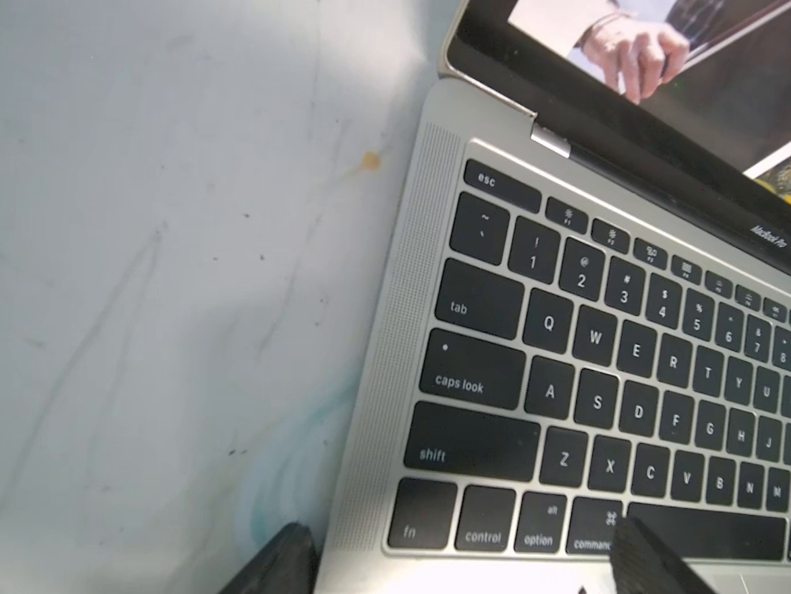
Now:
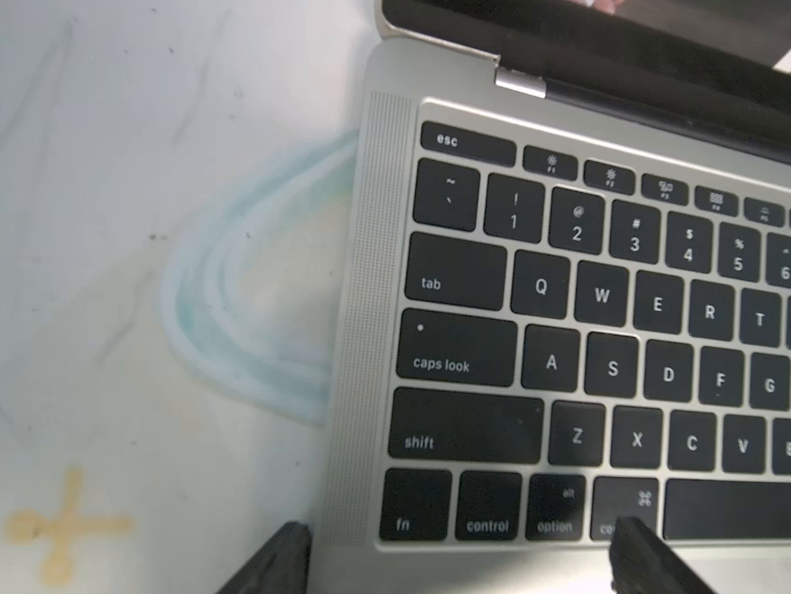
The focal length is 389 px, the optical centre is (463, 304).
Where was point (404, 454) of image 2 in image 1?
moved
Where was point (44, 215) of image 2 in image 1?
[63, 435]
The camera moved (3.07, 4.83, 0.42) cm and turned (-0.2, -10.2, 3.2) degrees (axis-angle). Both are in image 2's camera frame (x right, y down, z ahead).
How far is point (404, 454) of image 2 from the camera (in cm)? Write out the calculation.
Same point in image 1: it moved, so can't triangulate
Estimated depth ~ 9.7 cm
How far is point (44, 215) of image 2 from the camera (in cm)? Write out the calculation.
Same point in image 1: (63, 435)
Lens distortion: small, but non-square pixels can throw off triangulation
Estimated depth ~ 8.9 cm
